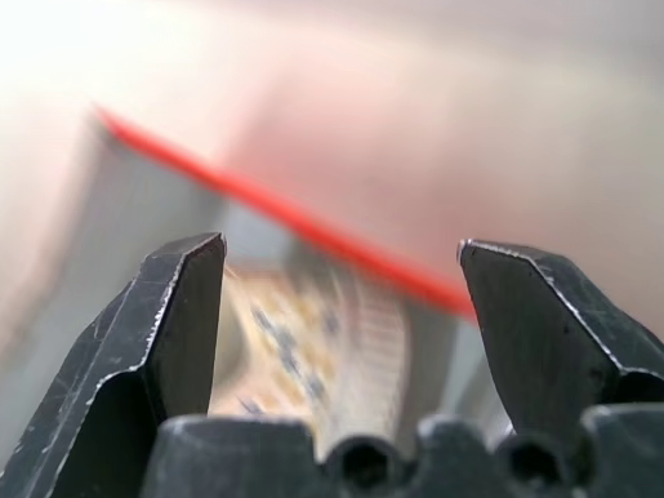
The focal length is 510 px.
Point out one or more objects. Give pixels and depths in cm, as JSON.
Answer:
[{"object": "shoes", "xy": [315, 352], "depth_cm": 16.5}]

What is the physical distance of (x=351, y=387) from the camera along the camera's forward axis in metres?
0.162

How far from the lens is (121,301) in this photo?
6.7cm

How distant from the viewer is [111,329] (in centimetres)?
6.3

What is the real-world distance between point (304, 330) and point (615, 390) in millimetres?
113

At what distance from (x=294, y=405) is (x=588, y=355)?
108 mm

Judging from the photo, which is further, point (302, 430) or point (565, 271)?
point (565, 271)

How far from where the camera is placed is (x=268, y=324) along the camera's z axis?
0.167m

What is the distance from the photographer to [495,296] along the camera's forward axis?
0.091 metres

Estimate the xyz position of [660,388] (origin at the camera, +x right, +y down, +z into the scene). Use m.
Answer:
(0.039, 0.016, 0.062)

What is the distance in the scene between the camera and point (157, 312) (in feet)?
0.214

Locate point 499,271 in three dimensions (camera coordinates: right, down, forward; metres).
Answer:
(0.029, 0.004, 0.089)

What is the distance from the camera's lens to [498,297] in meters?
0.090

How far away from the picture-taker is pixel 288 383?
16.1 centimetres

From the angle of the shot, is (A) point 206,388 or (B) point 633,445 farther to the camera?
(A) point 206,388

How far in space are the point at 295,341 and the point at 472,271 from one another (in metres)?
0.080

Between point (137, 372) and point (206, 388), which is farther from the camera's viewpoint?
point (206, 388)
